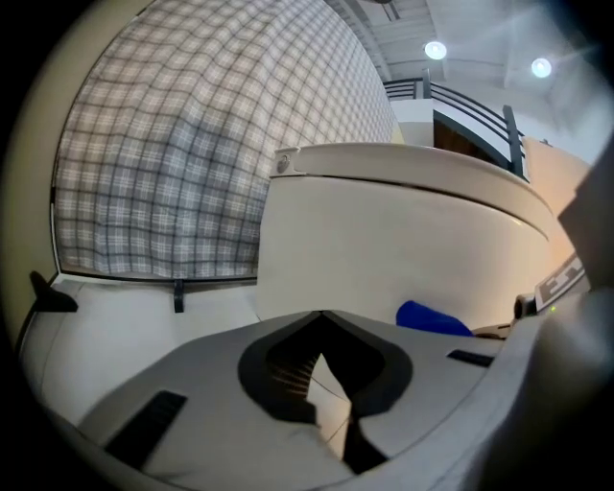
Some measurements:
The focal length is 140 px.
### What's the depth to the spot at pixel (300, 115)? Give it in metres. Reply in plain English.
The spot at pixel (300, 115) lies at roughly 0.481 m from the camera.

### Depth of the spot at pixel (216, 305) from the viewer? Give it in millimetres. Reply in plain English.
Measured from the camera, the spot at pixel (216, 305) is 376 mm away.

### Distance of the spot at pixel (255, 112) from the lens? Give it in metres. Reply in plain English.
From the lens, the spot at pixel (255, 112) is about 0.361 m away.

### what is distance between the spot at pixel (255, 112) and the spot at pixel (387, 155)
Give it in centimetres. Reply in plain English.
The straight-line distance between the spot at pixel (255, 112) and the spot at pixel (387, 155) is 46.7 cm.

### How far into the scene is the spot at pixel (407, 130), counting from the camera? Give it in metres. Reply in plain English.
From the viewpoint of this photo, the spot at pixel (407, 130) is 1.934 m away.

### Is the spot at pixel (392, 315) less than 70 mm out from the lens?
no

